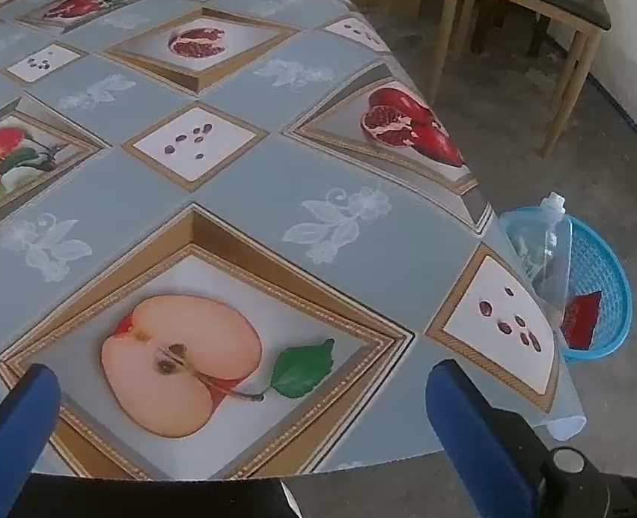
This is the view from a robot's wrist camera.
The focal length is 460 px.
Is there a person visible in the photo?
No, nobody is visible.

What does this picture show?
A table covered with a fruit-patterned blue-grey cloth, with a blue basket holding a clear plastic container and a red packet on the floor beside it, and gripper fingers at the bottom edge.

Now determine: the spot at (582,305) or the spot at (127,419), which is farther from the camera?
The spot at (582,305)

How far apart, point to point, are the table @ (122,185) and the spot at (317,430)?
About 172 mm

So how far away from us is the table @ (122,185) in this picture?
About 243 mm

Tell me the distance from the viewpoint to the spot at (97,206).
About 231 mm

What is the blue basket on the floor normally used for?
It is used for holding things, such as household items or trash.

